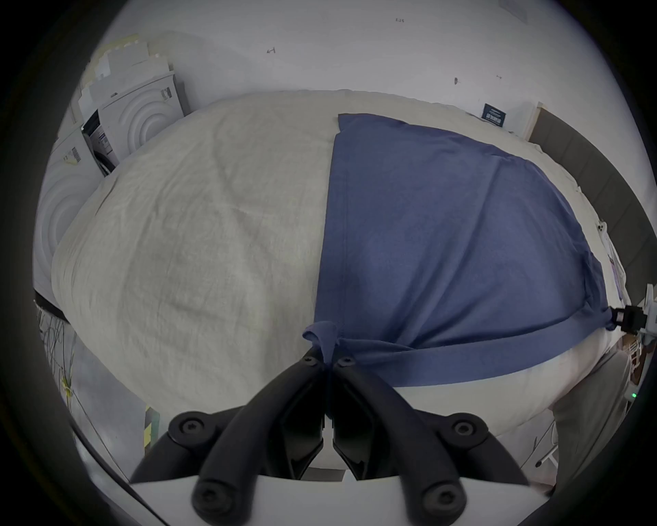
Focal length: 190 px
Q1. nearer the camera? the point at (490,314) or the point at (385,181)
A1. The point at (490,314).

Q2. nearer the camera? the point at (411,200) or the point at (254,387)
A2. The point at (254,387).

Q3. nearer the camera? the point at (324,327) or the point at (481,164)
A3. The point at (324,327).

Q4. If I'm looking through this camera, how far away is the point at (222,223)? Round it.
A4. 7 in.

Q5. Determine the distance from the point at (490,314) to the point at (222,223). Round it.
A5. 10 in.

Q6. How far is the point at (481,164) away from the point at (324,327)? Round it.
A6. 14 in.

